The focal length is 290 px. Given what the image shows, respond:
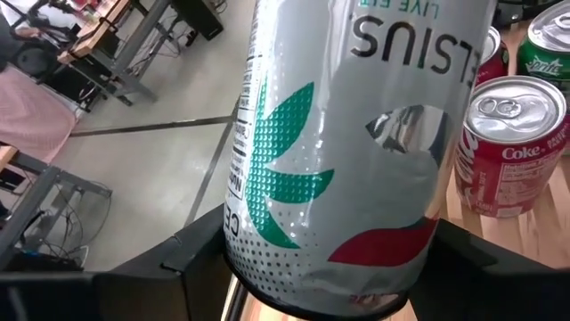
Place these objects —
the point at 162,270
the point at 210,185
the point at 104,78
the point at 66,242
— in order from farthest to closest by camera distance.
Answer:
1. the point at 104,78
2. the point at 66,242
3. the point at 210,185
4. the point at 162,270

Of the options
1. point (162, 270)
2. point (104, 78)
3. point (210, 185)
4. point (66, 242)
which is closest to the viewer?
point (162, 270)

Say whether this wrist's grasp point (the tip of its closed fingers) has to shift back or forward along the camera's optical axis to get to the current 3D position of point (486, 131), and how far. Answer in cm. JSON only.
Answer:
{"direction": "forward", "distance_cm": 7.7}

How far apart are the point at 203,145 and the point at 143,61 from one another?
169.3 centimetres

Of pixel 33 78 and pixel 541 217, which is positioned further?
pixel 33 78

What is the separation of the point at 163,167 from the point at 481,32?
9.056 ft

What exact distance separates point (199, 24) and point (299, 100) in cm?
364.9

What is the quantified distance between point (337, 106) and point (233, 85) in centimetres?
275.6

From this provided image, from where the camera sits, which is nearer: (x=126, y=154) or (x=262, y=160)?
(x=262, y=160)

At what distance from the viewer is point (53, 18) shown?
298.9cm

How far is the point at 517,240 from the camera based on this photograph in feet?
0.815

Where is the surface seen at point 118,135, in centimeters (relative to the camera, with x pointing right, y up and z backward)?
(-198.9, 31.8, -339.5)

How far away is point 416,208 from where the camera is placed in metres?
0.065

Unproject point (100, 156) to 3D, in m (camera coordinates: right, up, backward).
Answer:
(-2.185, 0.074, -3.351)

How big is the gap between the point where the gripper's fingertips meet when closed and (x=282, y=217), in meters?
0.046

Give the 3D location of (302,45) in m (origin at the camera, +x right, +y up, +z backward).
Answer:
(0.003, 0.025, -0.062)

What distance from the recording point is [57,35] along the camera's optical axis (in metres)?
3.046

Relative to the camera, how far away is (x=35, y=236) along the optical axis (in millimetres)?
2818

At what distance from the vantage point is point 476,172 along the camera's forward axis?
0.212 m

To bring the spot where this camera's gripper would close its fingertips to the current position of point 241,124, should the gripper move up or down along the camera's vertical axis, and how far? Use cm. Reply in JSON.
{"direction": "up", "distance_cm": 2.9}

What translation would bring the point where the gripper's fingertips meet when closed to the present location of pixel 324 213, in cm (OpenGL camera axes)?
(-0.2, 0.8, 4.7)

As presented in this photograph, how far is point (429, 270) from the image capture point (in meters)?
0.076

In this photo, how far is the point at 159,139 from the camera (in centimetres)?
286.5

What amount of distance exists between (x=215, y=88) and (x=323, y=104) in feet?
9.626

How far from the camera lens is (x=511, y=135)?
0.177 m

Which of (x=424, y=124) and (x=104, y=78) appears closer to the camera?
(x=424, y=124)

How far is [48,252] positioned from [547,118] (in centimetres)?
352.7
